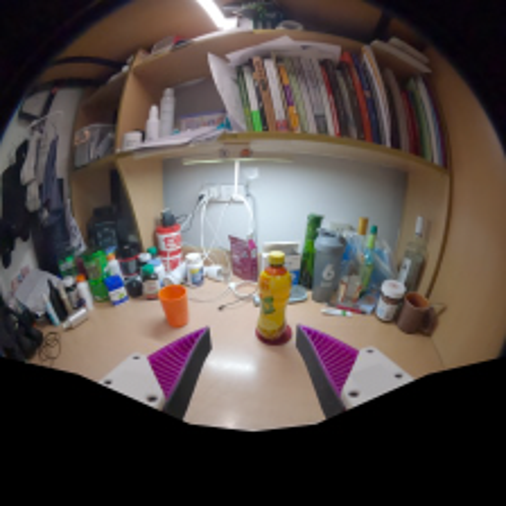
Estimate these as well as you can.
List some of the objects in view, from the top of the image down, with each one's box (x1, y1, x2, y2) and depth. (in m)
1. book: [278, 63, 300, 133]; 0.377 m
2. clear glass bottle: [398, 217, 427, 291]; 0.454 m
3. gray shaker bottle: [312, 228, 346, 303]; 0.516 m
4. yellow drink bottle: [255, 251, 291, 343]; 0.371 m
5. orange plastic cup: [158, 285, 187, 328]; 0.493 m

